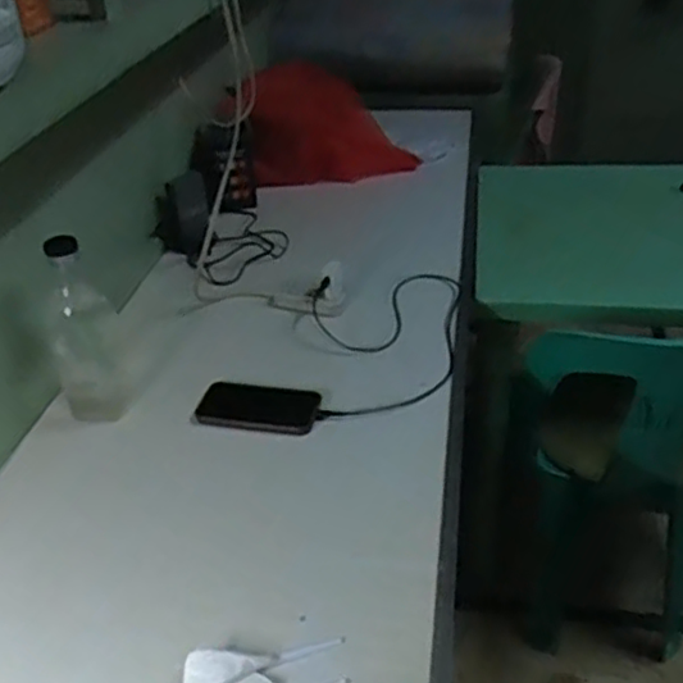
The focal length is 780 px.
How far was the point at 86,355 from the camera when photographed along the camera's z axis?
1.00 m

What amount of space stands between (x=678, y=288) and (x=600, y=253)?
162mm

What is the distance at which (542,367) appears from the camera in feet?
3.81

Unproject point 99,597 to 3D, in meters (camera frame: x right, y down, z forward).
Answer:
(-0.247, 0.262, 0.796)

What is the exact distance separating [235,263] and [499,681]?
913 millimetres

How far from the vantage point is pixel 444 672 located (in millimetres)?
735

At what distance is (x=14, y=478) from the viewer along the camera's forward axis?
0.95 m

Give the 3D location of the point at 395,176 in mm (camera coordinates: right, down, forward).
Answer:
(119, -365, 1731)

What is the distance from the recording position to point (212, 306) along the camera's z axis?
1255 millimetres

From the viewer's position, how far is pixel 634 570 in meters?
1.59

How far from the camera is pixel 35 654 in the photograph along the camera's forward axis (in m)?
0.75

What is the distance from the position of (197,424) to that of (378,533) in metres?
0.30

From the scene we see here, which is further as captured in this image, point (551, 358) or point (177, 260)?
point (177, 260)

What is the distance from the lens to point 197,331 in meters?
1.19

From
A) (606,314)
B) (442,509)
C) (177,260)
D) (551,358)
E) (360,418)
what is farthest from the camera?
(177,260)

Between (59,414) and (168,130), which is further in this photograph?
(168,130)

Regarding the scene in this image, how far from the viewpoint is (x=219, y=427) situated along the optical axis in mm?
1018

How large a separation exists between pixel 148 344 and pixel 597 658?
1.02 m

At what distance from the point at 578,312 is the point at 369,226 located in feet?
1.74

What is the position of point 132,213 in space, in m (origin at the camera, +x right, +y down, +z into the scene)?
(-0.370, -0.227, 1.380)

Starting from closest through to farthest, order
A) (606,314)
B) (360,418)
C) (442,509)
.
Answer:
(442,509) → (360,418) → (606,314)

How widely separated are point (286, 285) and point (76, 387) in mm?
404

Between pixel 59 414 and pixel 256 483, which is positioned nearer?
pixel 256 483
